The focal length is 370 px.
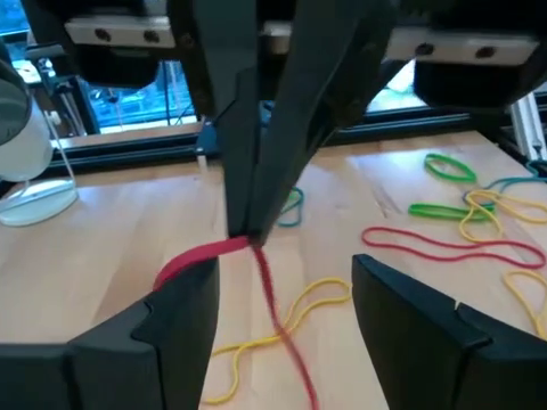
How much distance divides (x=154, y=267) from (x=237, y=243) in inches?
11.53

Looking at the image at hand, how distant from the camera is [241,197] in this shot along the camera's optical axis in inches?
4.02

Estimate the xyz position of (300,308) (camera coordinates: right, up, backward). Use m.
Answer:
(0.022, -0.085, -0.306)

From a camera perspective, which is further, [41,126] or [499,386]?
[41,126]

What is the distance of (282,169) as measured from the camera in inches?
4.12

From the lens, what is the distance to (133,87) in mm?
167

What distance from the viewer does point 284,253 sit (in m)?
0.364

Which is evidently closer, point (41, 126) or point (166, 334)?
point (166, 334)

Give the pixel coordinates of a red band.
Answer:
(218, 249)

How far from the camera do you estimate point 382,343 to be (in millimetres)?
90

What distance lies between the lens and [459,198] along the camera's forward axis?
0.418 meters

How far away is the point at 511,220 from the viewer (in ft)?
1.239

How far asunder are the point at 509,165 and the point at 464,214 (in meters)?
0.133

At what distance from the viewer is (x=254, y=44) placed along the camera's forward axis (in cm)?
11.4

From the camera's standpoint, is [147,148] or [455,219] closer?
[455,219]

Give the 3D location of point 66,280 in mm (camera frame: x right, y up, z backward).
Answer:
(-210, -77, -357)

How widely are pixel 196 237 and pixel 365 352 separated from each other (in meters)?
0.212

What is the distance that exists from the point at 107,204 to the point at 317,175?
0.282m
